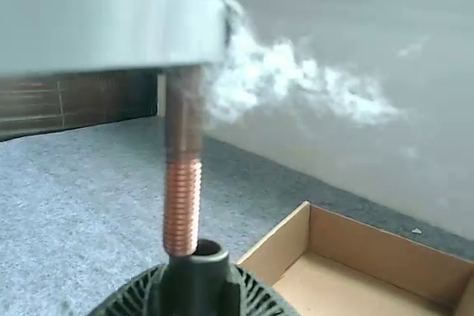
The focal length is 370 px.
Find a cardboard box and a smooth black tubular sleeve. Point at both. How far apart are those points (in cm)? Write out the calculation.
Cardboard box: pixel (340, 270), depth ≈ 34.9 cm
Smooth black tubular sleeve: pixel (194, 278), depth ≈ 10.8 cm
Difference across the image ≈ 12.9 cm
Depth difference = 34.9 − 10.8 = 24.1 cm
Distance = √(difference across the image² + depth difference²) = √(12.9² + 24.1²) = 27.3 cm
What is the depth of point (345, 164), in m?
0.500
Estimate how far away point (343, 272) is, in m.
0.346
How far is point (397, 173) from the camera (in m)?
0.455
